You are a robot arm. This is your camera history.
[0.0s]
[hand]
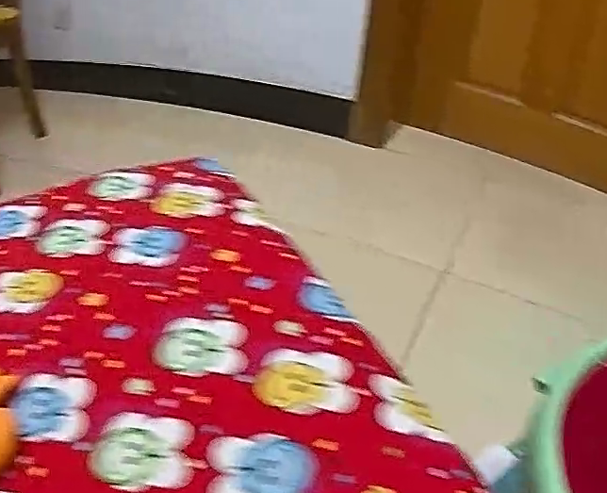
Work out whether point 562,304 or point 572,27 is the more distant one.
point 572,27
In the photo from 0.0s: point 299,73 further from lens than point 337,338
yes
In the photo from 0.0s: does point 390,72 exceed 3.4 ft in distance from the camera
yes
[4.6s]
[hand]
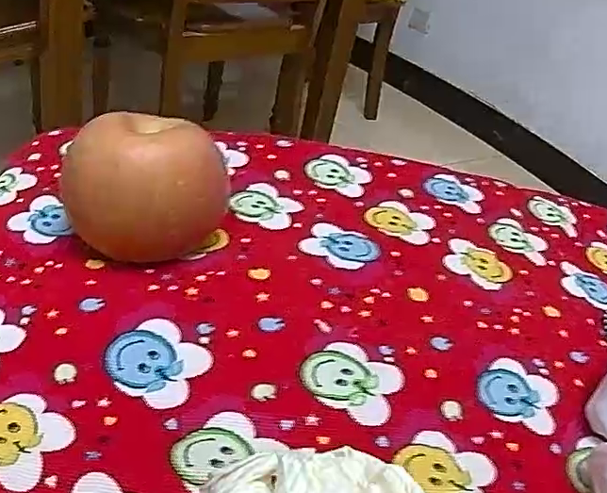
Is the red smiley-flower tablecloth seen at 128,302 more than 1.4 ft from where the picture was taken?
no
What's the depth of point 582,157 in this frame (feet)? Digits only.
5.6
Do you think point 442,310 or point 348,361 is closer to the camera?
point 348,361
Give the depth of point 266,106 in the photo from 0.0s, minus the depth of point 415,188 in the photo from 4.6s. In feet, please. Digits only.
4.7
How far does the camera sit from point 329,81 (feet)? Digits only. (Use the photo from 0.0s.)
5.4
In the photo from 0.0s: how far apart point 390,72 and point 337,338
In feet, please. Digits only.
4.8
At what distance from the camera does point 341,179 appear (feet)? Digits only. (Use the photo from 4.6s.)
1.1
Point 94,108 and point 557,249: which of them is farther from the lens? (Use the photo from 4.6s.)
point 94,108
